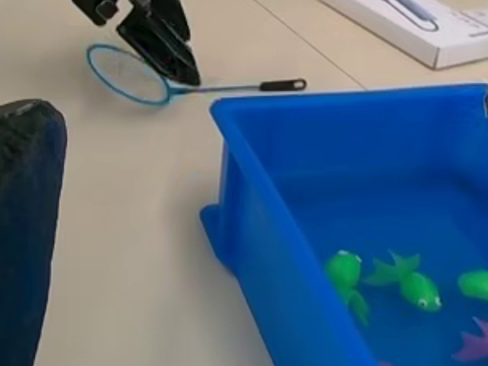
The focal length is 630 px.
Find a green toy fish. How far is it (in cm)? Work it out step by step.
Pixel: (418, 290)
Edges: (375, 261), (437, 291)
Size in pixels = sqrt((437 - 375)**2 + (291 - 261)**2) = 69 px
Physical size ~ 3.5 cm
Depth = focal length * physical size / size in pixels = 630 * 3.5 / 69 = 32.0 cm
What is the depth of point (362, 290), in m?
0.32
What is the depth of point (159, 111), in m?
0.46
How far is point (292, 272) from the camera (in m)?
0.25
